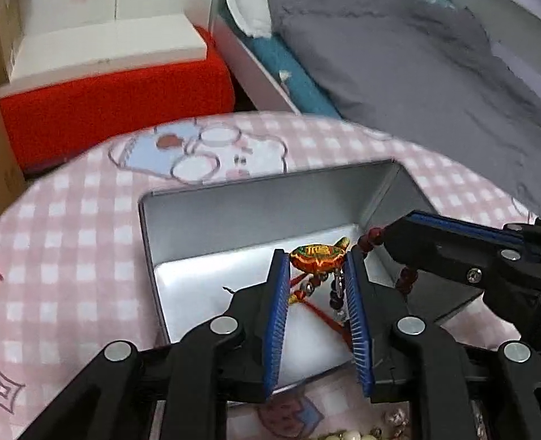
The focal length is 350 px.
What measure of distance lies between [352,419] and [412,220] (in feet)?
0.370

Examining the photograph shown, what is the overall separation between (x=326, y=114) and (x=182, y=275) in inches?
26.86

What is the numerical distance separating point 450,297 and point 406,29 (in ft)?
3.925

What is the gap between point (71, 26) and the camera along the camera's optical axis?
3.111 ft

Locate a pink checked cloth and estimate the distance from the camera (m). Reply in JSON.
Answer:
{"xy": [49, 265], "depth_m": 0.179}

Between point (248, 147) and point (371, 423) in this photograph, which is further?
point (248, 147)

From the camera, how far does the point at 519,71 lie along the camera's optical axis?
1.196 meters

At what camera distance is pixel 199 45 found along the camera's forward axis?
3.148 ft

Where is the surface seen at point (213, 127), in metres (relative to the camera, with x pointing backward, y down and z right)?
(-0.270, -0.072, -0.046)

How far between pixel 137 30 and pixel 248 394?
1.198 meters

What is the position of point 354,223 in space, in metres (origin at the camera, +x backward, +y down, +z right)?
(-0.234, 0.003, 0.057)

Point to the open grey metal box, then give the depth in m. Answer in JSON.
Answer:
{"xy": [253, 214], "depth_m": 0.183}

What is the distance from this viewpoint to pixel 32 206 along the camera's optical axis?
7.79 inches

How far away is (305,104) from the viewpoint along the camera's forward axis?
32.48 inches

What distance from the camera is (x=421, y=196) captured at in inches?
6.94

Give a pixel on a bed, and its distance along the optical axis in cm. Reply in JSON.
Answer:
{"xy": [429, 77], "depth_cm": 86.0}

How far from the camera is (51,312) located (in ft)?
0.536

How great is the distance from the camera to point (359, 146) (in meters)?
0.296

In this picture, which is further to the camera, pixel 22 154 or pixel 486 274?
pixel 22 154

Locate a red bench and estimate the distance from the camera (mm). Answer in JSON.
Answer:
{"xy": [111, 106], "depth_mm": 918}

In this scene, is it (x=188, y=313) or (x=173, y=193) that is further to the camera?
(x=188, y=313)
